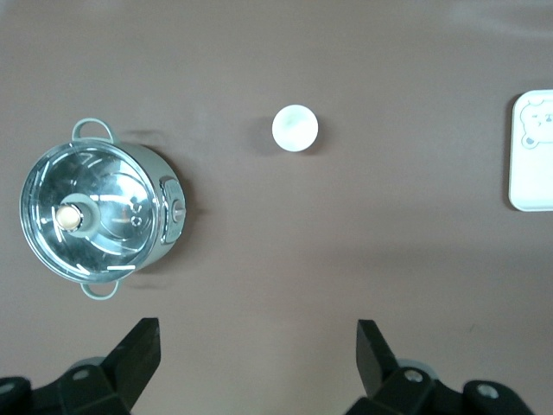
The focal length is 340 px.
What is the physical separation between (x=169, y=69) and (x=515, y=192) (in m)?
0.705

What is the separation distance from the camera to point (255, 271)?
685mm

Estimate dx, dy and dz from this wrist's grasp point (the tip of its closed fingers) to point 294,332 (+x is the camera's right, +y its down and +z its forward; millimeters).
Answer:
(41, 189, 530)

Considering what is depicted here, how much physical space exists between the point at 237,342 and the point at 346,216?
1.144ft

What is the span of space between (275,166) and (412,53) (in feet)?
1.092

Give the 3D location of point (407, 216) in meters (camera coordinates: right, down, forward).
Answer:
(0.251, 0.010, 0.655)

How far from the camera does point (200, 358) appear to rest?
0.714 meters

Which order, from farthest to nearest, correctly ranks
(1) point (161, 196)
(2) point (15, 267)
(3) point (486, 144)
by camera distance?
(2) point (15, 267)
(3) point (486, 144)
(1) point (161, 196)

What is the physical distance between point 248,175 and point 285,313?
293 millimetres

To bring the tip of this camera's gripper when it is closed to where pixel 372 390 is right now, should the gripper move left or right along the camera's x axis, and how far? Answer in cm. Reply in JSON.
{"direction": "right", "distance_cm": 4.6}

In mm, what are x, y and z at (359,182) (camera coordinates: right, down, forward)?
(157, -55, 653)

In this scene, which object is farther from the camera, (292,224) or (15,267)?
(15,267)

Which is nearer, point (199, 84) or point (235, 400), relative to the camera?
point (199, 84)

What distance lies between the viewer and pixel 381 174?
2.130 feet

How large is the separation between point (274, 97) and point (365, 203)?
10.73 inches

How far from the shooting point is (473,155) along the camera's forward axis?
2.082 feet

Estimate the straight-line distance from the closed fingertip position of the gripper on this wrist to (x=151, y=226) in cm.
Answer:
47.4

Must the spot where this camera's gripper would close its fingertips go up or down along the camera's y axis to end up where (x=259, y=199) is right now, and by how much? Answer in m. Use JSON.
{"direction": "up", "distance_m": 0.086}

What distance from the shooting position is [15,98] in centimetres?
67.5

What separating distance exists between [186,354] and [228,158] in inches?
16.73

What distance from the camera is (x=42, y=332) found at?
0.728 metres

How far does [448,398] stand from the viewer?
0.336 ft

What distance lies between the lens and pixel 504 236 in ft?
2.126

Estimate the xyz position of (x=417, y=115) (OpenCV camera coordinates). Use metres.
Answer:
(0.263, -0.182, 0.633)

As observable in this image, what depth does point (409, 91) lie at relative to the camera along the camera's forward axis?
629mm

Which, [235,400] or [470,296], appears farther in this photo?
[235,400]

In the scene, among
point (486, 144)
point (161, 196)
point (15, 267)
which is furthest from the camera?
point (15, 267)
